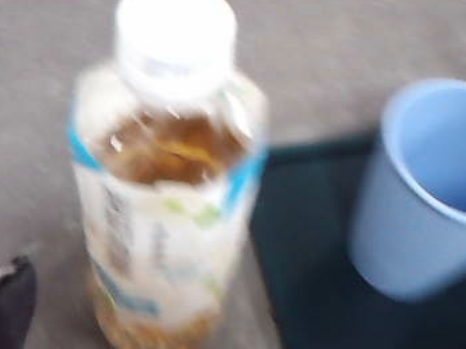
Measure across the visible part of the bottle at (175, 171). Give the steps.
Real span: about 5.7 cm
Edge pixels: (74, 171), (260, 171)
Apparent span = 260 - 74 = 186 px
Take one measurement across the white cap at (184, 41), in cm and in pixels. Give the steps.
Real span: about 3.1 cm
Edge pixels: (116, 39), (235, 43)
Apparent span = sqrt((235 - 116)^2 + (43 - 39)^2) = 119 px
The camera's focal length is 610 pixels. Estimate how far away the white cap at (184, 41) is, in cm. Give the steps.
Depth = focal length * real span / apparent span = 610 * 3.1 / 119 = 15.9 cm
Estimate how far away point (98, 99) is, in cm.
17.8
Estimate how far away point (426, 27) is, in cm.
50.1
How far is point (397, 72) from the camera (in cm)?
46.4
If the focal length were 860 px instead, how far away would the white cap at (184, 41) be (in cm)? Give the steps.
Depth = focal length * real span / apparent span = 860 * 3.1 / 119 = 22.4 cm
